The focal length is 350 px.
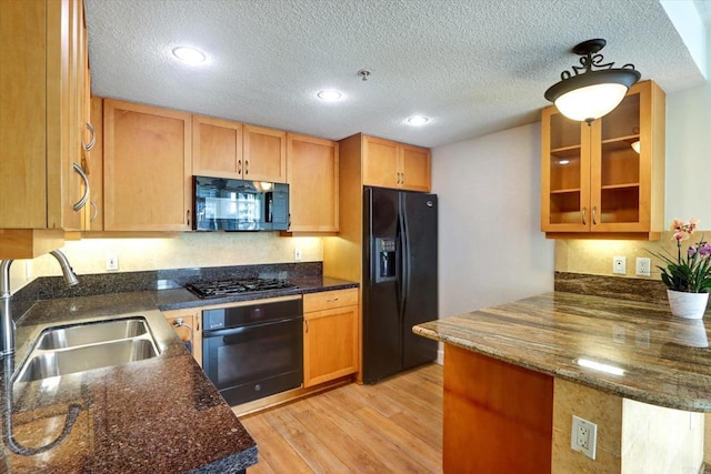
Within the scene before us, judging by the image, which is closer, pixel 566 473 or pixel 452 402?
pixel 566 473

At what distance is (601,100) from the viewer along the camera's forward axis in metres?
1.52

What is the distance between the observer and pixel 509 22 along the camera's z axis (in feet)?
4.55

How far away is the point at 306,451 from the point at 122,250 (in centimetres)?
189

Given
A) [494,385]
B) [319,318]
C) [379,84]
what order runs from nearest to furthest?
[494,385]
[379,84]
[319,318]

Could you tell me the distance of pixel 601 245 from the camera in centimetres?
232

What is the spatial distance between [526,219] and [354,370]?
1910 mm

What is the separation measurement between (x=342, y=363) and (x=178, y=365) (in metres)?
1.93

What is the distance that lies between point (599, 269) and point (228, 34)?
2.59 metres

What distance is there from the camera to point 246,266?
9.93ft

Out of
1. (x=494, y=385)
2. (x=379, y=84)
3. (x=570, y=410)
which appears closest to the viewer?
(x=570, y=410)

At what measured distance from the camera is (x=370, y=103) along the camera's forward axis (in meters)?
2.29

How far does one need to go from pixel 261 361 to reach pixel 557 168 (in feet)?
8.14

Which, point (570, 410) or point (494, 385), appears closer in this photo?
point (570, 410)

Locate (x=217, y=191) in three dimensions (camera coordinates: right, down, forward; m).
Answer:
(-1.02, -0.34, 2.55)

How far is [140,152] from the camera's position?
7.61ft

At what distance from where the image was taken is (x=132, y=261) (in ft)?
8.35

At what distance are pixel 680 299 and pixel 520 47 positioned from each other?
150 cm

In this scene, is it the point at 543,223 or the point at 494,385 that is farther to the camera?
the point at 543,223

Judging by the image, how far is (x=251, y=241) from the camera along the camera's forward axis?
3068 mm

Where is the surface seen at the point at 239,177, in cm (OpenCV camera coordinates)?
(-90, -47, 269)

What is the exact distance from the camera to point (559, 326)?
164 cm

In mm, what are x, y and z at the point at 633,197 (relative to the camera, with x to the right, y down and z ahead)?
(1651, -237, 2049)
